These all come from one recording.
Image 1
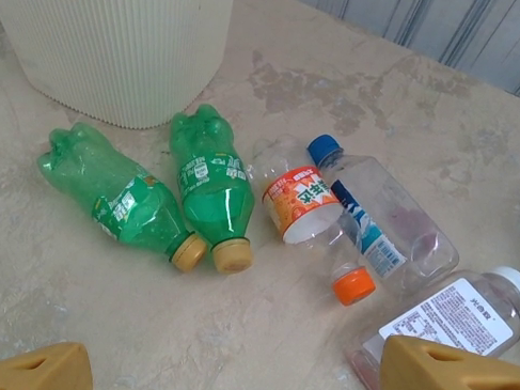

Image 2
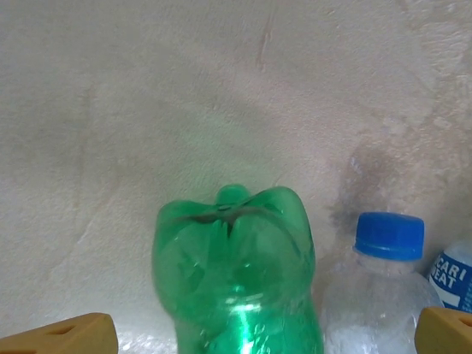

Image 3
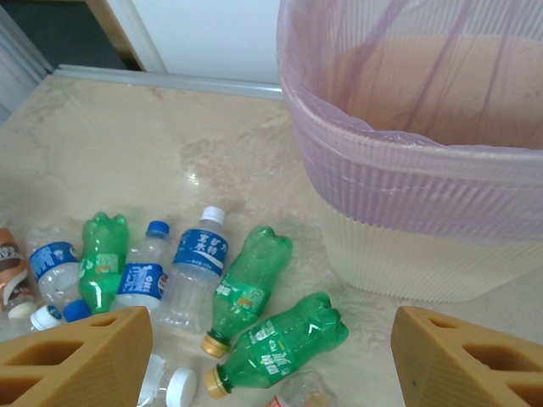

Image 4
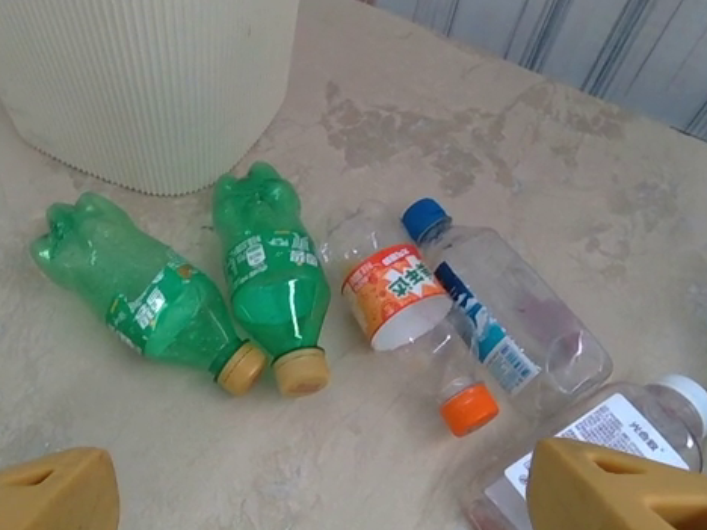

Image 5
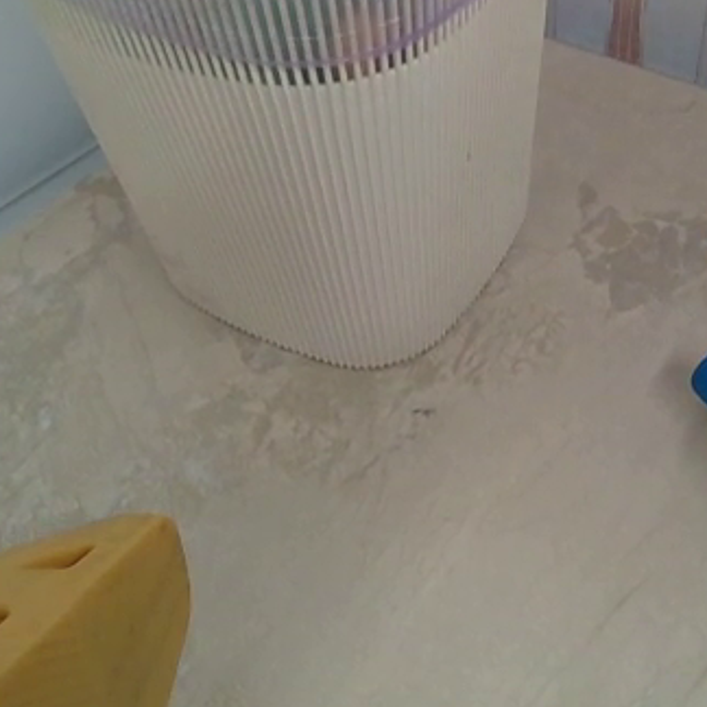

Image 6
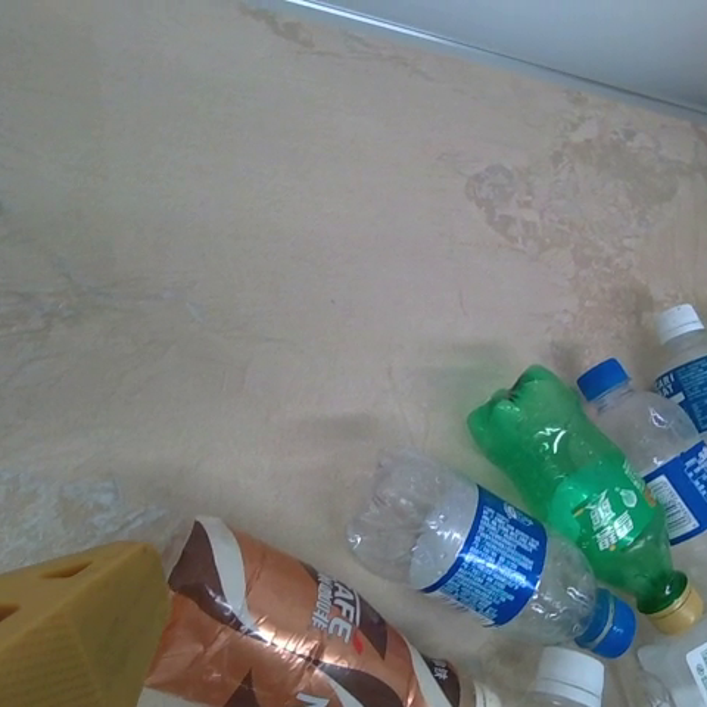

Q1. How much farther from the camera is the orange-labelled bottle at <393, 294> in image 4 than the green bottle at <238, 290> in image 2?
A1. 0.243 meters

